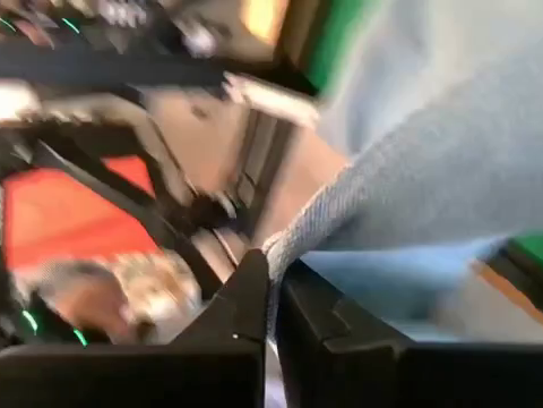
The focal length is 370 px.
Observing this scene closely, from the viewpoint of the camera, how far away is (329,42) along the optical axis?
430mm

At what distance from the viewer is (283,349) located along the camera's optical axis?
0.09 metres

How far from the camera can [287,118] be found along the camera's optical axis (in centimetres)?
50.8

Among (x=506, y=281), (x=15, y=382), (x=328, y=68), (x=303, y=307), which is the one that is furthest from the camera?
(x=328, y=68)

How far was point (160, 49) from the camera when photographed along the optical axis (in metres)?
0.38

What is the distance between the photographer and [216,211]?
0.57 metres

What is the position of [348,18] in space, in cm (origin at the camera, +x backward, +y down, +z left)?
(-40.4, -20.2, -8.3)

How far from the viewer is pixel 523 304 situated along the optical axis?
11.49 inches

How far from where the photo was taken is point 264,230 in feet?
1.95

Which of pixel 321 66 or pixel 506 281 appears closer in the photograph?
pixel 506 281

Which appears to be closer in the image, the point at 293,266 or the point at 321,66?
the point at 293,266

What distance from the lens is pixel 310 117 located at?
0.43 metres

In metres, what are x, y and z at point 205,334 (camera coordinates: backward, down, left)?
(-0.057, 0.021, 0.011)

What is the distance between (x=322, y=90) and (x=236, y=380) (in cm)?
44.5

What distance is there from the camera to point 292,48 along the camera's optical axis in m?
0.47

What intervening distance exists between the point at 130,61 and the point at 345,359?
377mm

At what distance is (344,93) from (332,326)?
0.38 m

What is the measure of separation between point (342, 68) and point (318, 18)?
8.0 cm

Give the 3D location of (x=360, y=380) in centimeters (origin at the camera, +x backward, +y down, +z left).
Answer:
(-5.1, 2.4, -1.2)

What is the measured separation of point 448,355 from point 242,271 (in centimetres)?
5.2

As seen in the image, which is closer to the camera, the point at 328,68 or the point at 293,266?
the point at 293,266

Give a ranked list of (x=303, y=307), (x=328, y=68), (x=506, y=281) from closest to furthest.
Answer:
(x=303, y=307)
(x=506, y=281)
(x=328, y=68)
